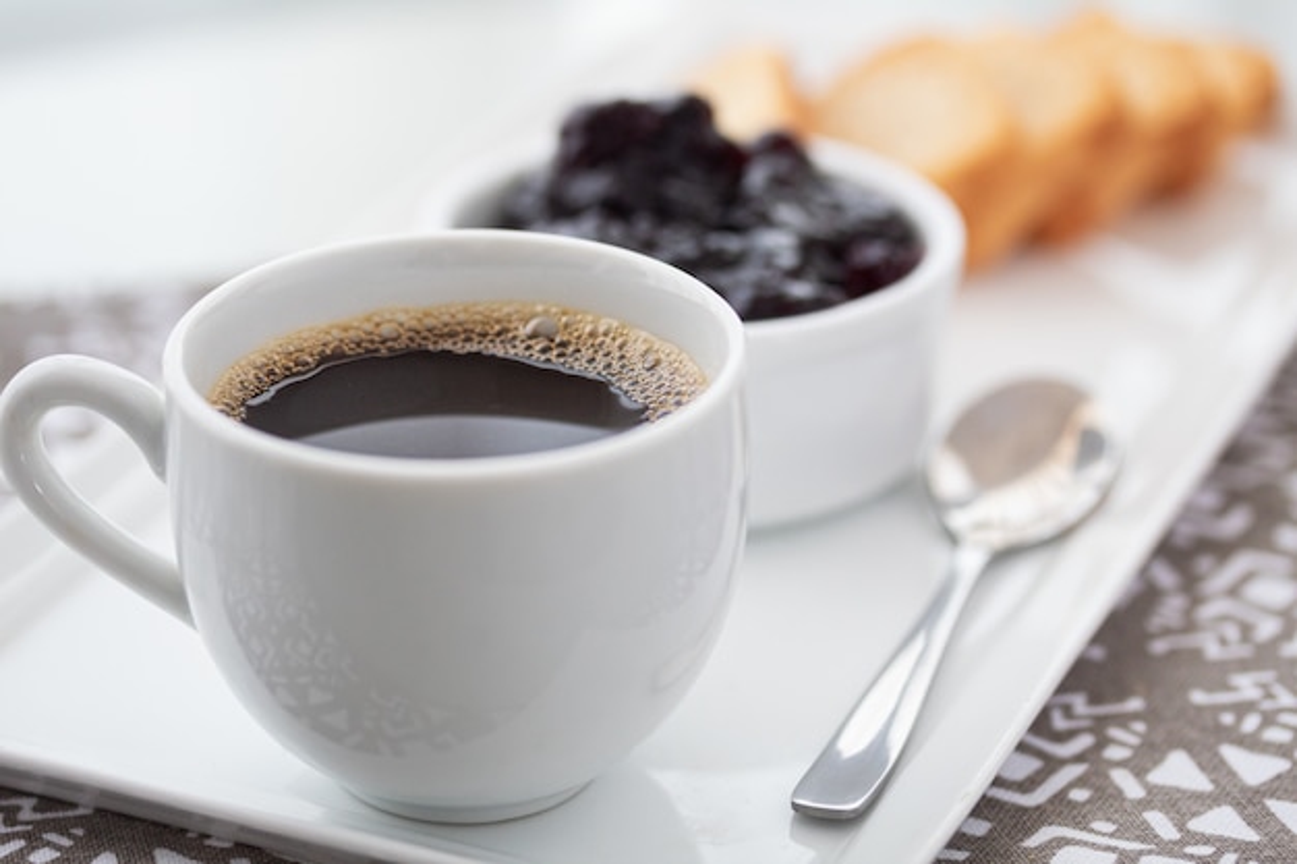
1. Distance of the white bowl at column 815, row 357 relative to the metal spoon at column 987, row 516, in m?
about 0.037 metres
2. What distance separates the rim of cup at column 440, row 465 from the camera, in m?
about 0.315 metres
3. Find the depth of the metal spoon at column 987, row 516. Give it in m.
about 0.419 metres
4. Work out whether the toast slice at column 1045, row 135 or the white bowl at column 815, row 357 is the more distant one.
the toast slice
